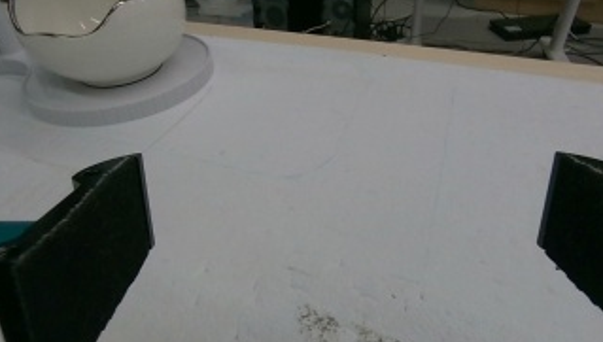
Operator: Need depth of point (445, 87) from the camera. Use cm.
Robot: 35.0 cm
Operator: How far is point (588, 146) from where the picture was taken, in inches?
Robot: 11.1 in
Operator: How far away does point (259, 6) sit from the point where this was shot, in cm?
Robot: 161.8 cm
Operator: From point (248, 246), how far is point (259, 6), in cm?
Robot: 156.5 cm
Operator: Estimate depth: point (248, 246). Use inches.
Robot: 8.9 in
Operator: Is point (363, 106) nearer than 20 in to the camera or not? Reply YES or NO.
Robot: YES
